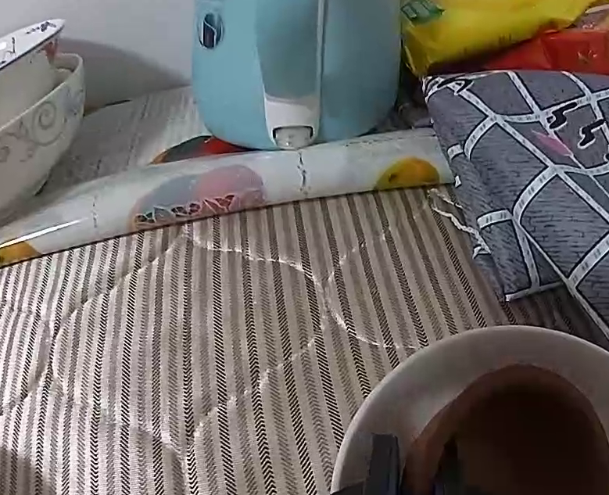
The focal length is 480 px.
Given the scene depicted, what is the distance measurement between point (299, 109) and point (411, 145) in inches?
2.75

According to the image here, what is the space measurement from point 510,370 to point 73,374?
0.206 m

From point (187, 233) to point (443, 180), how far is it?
15.6cm

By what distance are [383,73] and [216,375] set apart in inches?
8.47

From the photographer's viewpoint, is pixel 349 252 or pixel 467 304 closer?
pixel 467 304

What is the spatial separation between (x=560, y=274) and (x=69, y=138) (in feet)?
1.045

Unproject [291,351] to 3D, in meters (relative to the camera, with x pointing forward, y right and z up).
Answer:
(0.220, -0.006, -0.048)

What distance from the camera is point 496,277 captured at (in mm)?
236

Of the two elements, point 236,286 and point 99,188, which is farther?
point 99,188

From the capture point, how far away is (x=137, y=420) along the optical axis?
202 millimetres

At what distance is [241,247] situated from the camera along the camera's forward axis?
26.9cm

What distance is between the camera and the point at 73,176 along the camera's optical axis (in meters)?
0.336

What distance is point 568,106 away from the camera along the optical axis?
0.243 metres

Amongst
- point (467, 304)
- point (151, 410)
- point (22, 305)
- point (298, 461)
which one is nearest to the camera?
point (298, 461)

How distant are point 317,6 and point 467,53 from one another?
173 millimetres

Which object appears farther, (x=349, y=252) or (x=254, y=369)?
(x=349, y=252)

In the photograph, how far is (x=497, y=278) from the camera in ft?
0.771

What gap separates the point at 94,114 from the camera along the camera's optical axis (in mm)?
401

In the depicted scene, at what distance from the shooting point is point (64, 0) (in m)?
0.346

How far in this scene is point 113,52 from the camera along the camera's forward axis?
39.1cm

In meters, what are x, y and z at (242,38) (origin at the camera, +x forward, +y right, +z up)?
(0.263, -0.041, 0.122)

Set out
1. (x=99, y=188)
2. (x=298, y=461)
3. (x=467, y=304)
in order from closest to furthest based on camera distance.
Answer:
(x=298, y=461) < (x=467, y=304) < (x=99, y=188)

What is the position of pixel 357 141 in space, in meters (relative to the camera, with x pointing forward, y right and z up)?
(0.281, 0.030, 0.064)
